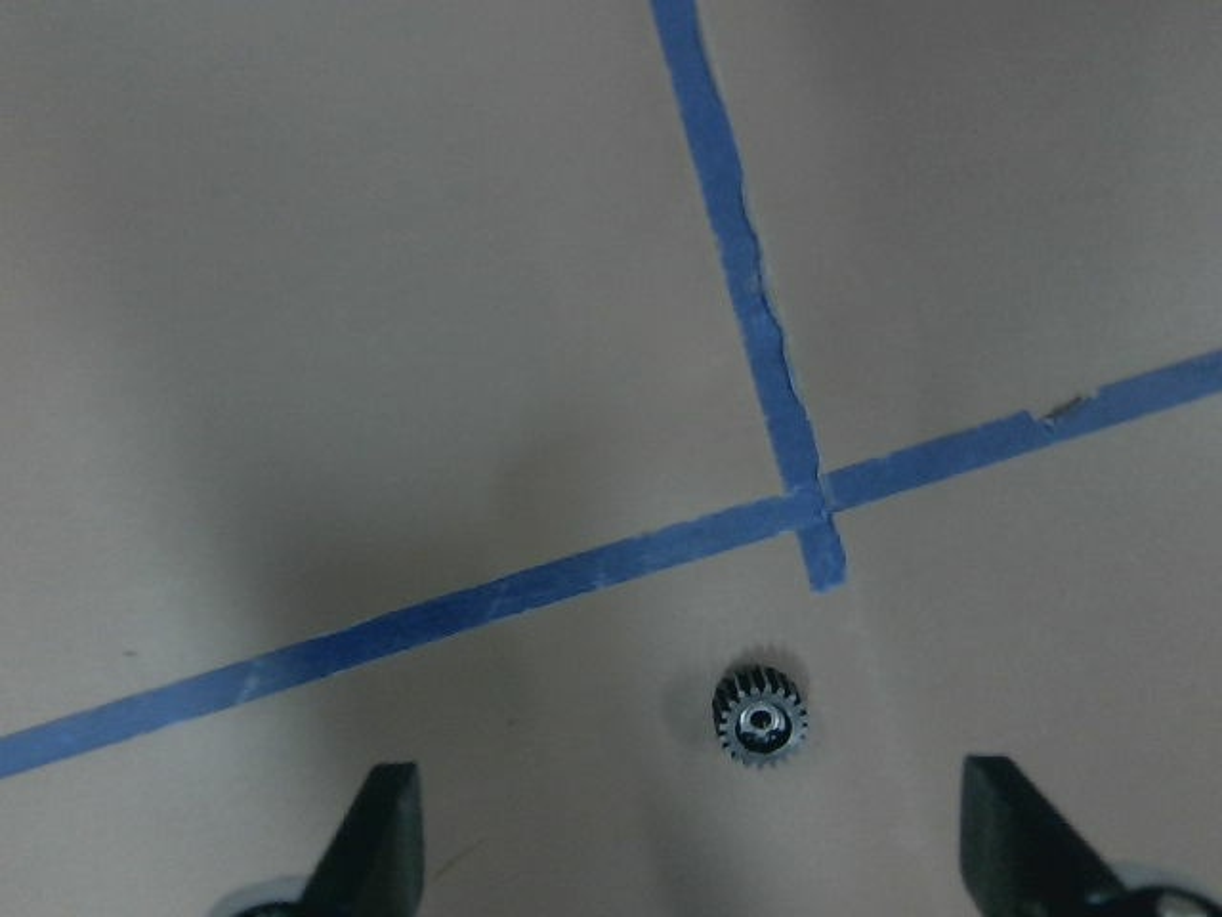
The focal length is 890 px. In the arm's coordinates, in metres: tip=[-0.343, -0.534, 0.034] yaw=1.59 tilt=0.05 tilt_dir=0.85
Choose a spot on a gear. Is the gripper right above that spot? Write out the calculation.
Gear: pixel (757, 702)
Spot straight below the gripper: (660, 667)
Gap right in the image: about 0.022 m
Gap up in the image: about -0.006 m
Image right, in the arm's axes = (cos(yaw), sin(yaw)) = (cos(1.59), sin(1.59)) = (-0.019, 1.000)
Image up, in the arm's axes = (-sin(yaw), cos(yaw)) = (-1.000, -0.019)
Move = gap right * image right + gap up * image up = 0.022 * (-0.019, 1.000) + (-0.006) * (-1.000, -0.019) = (0.006, 0.022) m
Target = tip + move = (-0.343, -0.534) + (0.006, 0.022) = (-0.337, -0.512) m
Length of the move = sqrt(0.006^2 + 0.022^2) = 0.023 m
Lined up (within 0.02 m)? 0.023 >= 0.02, so no
